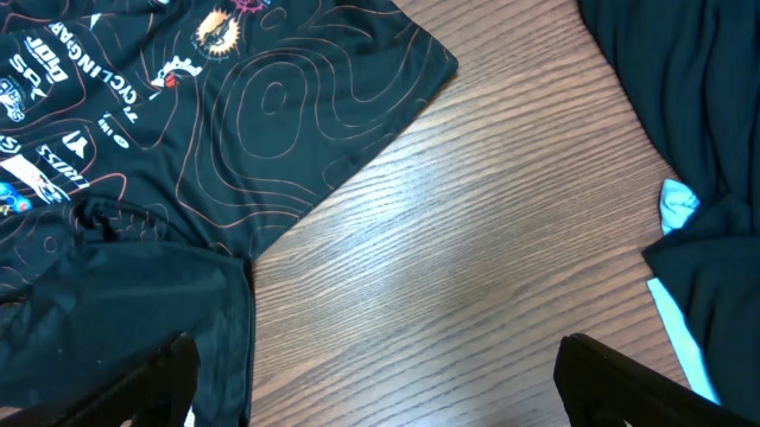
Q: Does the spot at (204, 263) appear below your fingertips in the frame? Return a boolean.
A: False
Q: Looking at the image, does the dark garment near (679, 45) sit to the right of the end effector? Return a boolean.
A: True
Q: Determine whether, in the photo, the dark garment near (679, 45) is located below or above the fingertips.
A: Above
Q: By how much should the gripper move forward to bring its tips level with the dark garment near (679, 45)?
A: Approximately 23.1 cm
